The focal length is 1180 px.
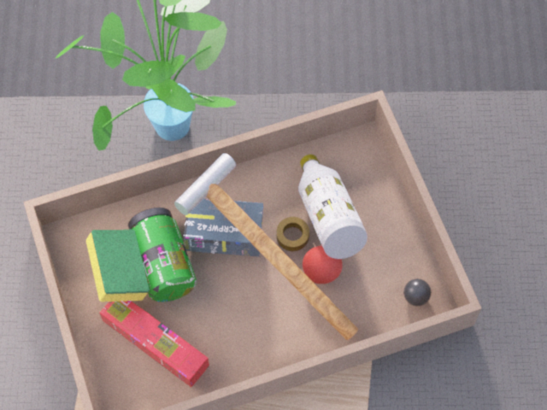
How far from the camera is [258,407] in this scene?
1.774m

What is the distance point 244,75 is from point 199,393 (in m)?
1.229

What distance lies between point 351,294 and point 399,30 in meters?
1.218

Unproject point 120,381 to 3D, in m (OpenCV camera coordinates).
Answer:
(-0.231, 0.267, 1.789)

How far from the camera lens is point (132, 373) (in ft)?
5.887

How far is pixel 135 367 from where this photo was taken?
179.8cm

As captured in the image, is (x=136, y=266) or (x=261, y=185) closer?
(x=136, y=266)

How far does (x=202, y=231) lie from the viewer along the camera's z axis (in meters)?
1.793

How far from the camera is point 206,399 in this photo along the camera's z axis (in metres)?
1.702

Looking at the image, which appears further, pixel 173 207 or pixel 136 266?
pixel 173 207

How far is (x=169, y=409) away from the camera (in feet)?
5.565

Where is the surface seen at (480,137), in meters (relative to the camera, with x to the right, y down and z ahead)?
(0.346, -0.113, 1.971)

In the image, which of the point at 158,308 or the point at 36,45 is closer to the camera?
the point at 158,308

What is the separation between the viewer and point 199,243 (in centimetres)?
181.4

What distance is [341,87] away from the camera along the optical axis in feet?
9.310

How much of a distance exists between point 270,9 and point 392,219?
117.0 cm

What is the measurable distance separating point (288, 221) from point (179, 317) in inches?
9.07
